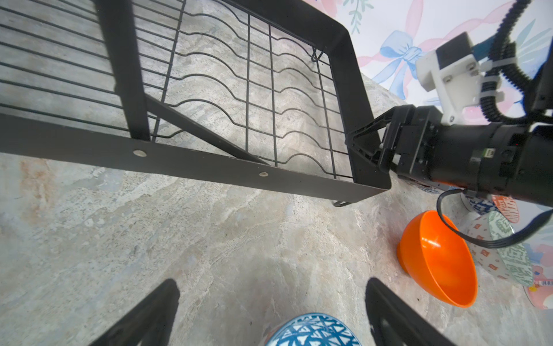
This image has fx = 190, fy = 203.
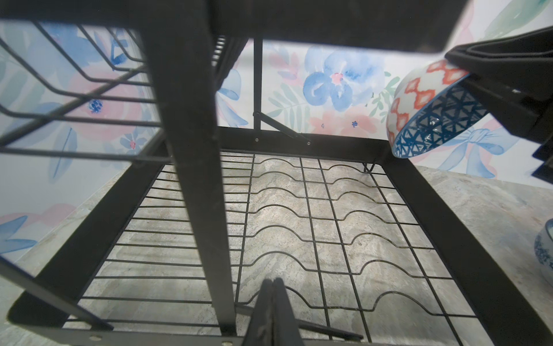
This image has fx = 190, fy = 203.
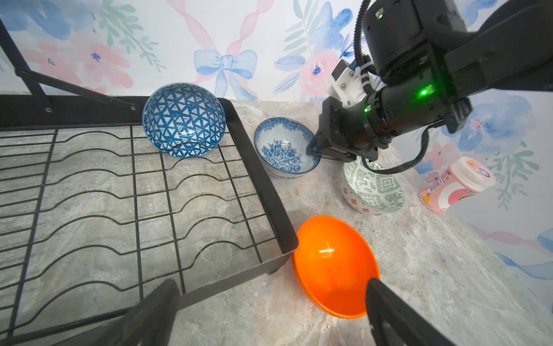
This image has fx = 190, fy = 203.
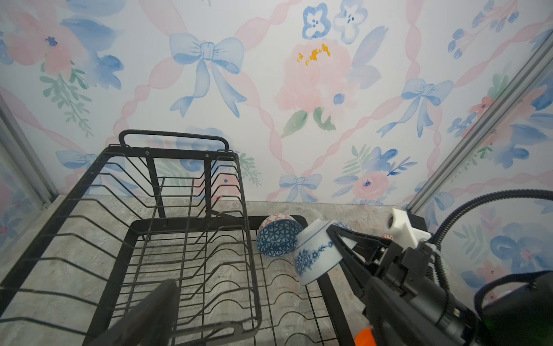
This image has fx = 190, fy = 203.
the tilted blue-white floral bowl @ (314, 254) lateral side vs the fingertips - right
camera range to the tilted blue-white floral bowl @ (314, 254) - 26cm
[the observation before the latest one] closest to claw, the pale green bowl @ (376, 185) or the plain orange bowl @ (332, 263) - the plain orange bowl
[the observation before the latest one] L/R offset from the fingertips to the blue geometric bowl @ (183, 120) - 14cm left
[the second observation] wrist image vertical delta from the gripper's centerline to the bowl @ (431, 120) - 4cm up
